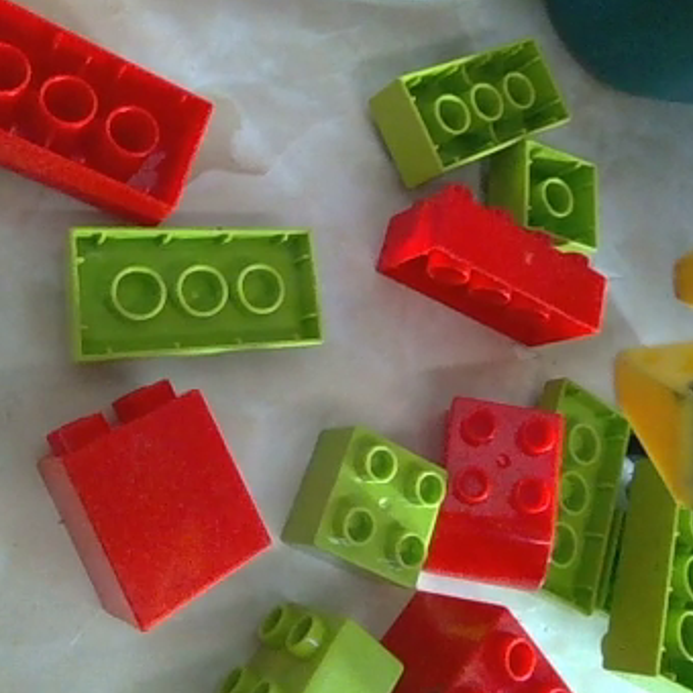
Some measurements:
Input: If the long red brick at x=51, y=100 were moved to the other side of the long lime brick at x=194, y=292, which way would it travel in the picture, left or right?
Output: Right.
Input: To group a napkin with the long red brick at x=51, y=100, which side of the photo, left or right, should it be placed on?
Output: Left.
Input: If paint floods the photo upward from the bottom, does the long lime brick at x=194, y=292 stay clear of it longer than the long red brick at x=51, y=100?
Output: No.
